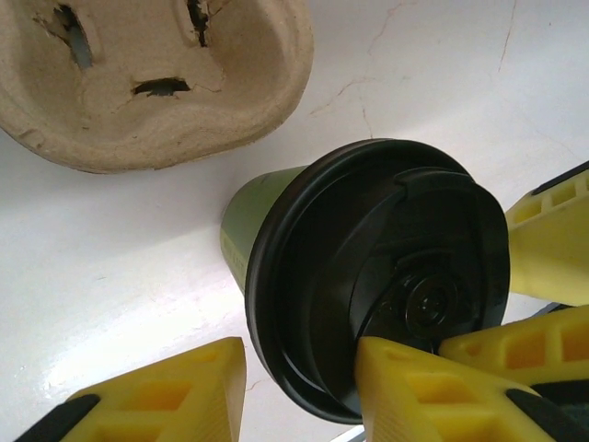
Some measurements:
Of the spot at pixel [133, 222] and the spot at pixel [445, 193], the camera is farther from the spot at pixel [133, 222].
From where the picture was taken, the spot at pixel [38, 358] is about 170 mm away.
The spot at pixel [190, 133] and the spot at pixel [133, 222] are 80 mm apart.
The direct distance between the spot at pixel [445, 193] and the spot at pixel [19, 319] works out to 188 mm.
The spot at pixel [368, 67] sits 218 mm from the camera.
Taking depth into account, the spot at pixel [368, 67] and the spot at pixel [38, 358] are 235 mm apart.
